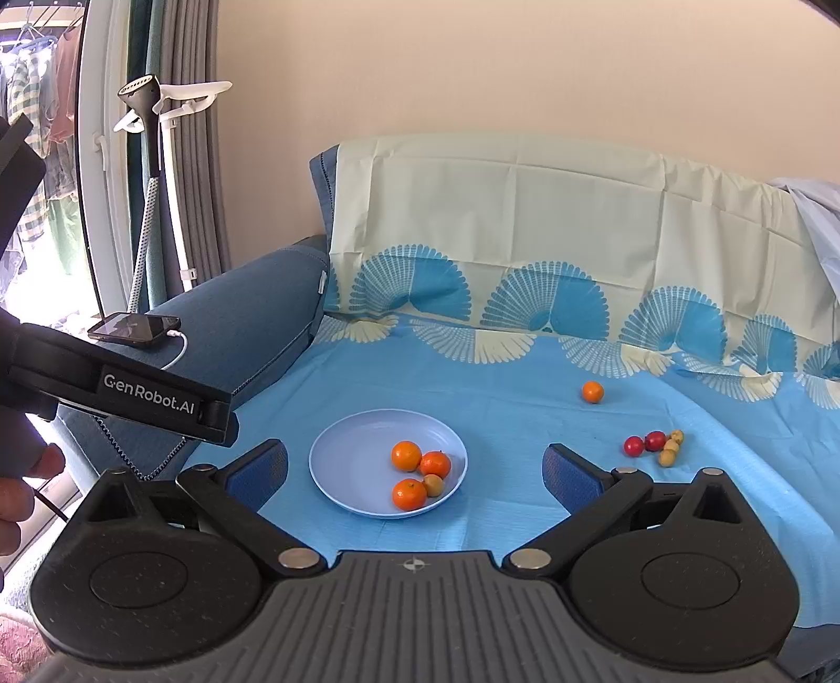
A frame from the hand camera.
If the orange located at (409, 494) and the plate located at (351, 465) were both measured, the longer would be the plate.
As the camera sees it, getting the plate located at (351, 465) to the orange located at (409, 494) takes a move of 7.5 centimetres to the right, 1.2 centimetres down and 7.0 centimetres back.
